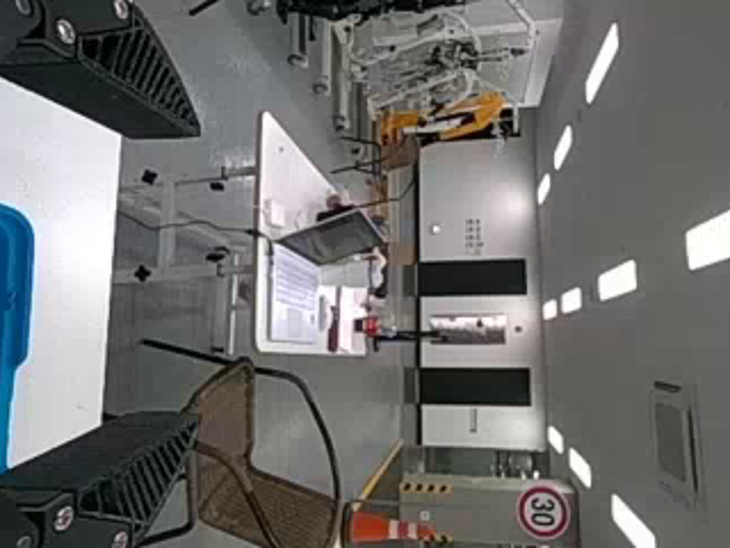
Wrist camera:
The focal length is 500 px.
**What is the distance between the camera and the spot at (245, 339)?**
Maybe 264.6 centimetres.

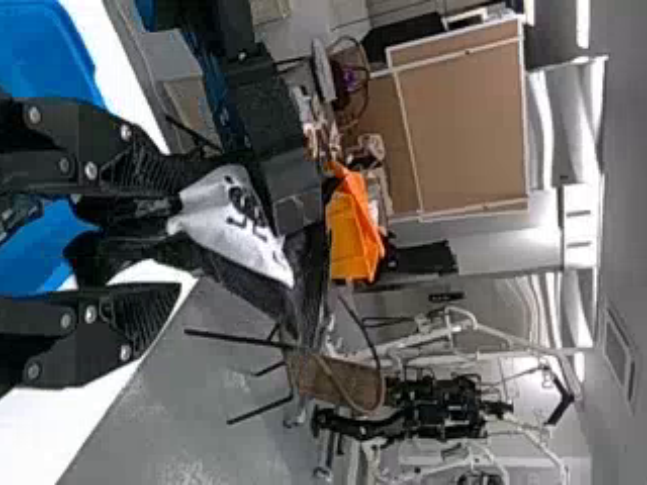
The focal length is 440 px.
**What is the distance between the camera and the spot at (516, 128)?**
Maybe 328.7 centimetres.

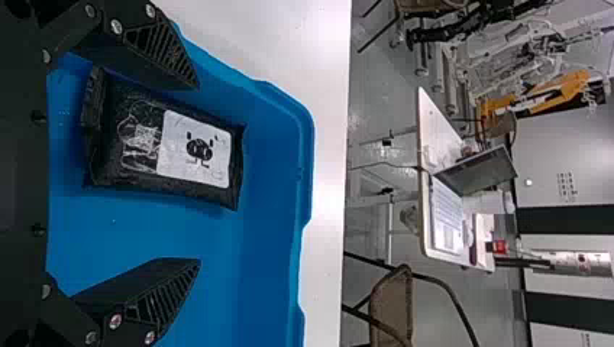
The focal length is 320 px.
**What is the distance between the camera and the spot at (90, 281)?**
Maybe 22.6 centimetres.

